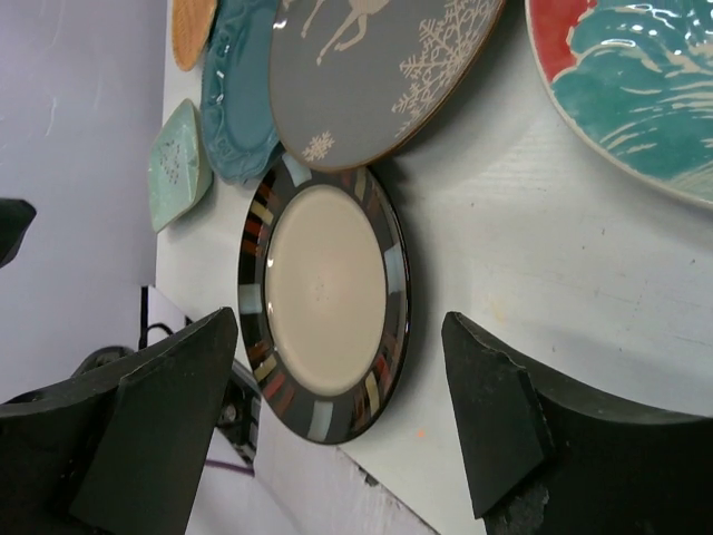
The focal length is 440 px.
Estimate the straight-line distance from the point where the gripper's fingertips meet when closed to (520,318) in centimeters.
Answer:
11.0

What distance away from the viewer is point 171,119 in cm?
57.5

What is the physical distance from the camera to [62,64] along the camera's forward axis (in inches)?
24.82

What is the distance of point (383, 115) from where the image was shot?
0.833ft

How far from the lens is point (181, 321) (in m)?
0.632

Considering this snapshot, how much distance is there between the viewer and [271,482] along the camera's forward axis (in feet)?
1.405

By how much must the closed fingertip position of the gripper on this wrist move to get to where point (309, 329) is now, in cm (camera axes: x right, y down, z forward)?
(-3.3, 2.9, 21.1)

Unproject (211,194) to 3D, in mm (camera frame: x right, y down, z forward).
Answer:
(-178, -97, 531)

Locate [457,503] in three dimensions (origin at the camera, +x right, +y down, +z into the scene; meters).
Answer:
(0.058, 0.131, 0.248)

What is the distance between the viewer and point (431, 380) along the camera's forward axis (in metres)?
0.262

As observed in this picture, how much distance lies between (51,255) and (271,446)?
0.506 m

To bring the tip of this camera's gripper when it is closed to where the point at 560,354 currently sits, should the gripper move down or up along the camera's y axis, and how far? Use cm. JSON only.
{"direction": "down", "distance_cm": 2.1}

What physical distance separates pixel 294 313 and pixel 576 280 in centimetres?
23.9

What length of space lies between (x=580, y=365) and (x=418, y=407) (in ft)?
0.355

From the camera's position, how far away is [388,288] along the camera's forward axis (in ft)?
0.889

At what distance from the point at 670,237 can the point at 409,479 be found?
0.203 m

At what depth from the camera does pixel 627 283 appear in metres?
0.178

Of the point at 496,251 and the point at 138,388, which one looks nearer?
the point at 138,388

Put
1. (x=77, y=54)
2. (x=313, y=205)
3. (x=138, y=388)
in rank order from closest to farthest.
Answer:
(x=138, y=388)
(x=313, y=205)
(x=77, y=54)

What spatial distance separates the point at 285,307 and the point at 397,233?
17.0cm

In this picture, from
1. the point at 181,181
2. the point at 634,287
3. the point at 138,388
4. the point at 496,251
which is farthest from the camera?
the point at 181,181

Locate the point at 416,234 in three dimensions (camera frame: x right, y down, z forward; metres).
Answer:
(0.036, -0.024, 0.269)

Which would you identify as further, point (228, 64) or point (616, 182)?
point (228, 64)

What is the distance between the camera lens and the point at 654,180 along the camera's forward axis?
0.146 m

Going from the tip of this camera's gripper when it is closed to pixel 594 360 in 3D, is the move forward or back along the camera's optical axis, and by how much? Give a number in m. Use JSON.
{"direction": "forward", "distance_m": 0.039}

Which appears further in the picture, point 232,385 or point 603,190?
point 232,385

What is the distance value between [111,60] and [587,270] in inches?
29.50
